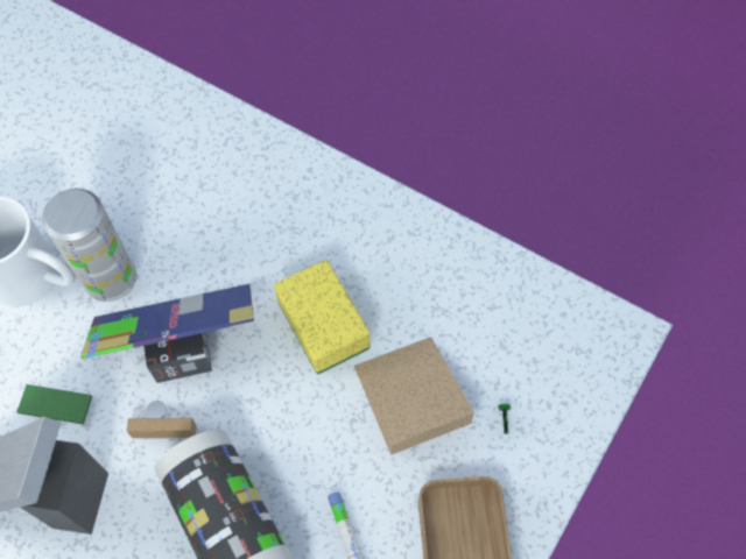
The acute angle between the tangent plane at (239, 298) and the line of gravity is 45°.
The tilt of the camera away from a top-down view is 26°.
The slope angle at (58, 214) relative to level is 0°.
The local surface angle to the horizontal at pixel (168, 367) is 89°.
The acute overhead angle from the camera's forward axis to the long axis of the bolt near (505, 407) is 1°.
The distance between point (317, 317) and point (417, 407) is 12.4 cm.
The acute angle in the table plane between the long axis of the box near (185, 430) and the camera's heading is 89°.
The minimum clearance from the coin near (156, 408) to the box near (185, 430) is 0.5 cm.
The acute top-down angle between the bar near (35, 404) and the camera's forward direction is 79°.
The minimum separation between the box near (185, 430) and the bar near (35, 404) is 4.6 cm.
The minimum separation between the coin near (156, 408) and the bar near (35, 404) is 5.4 cm.
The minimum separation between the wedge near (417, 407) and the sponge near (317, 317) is 0.7 cm.
